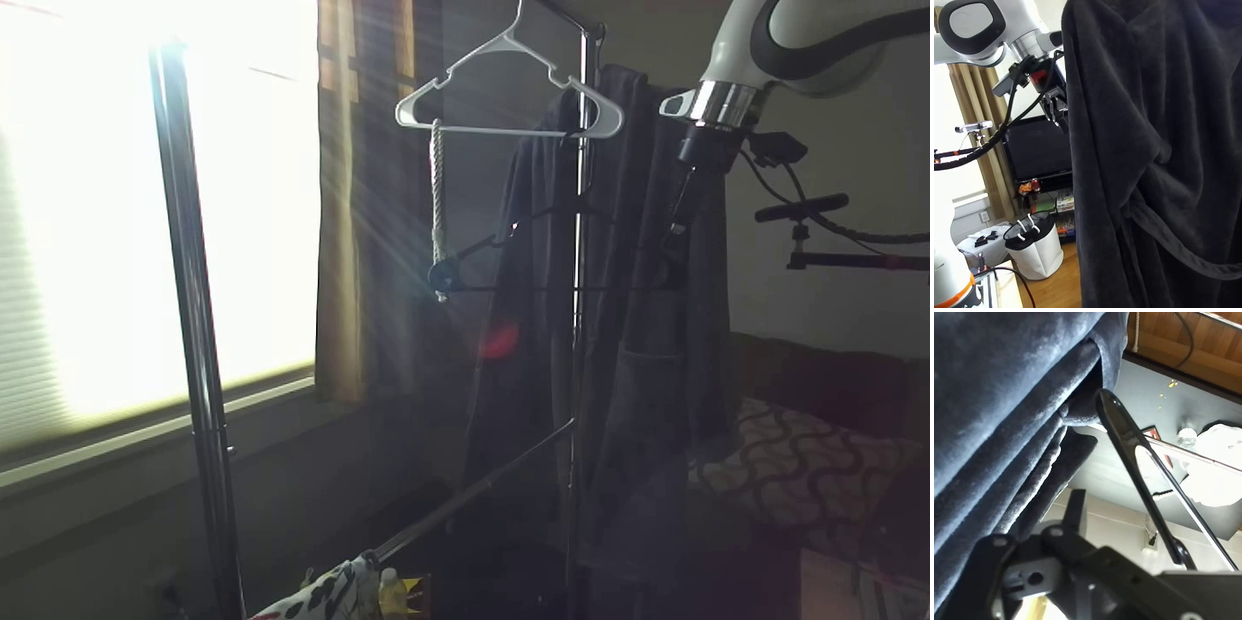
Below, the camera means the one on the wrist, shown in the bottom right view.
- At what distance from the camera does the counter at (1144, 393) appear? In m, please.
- roughly 0.948 m
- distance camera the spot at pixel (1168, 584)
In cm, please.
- roughly 8.2 cm
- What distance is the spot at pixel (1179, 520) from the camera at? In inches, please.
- roughly 49.6 in
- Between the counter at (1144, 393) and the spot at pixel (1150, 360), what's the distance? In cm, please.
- roughly 17.8 cm
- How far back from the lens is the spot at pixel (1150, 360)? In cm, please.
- roughly 105.3 cm
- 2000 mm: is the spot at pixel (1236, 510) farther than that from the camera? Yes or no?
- no
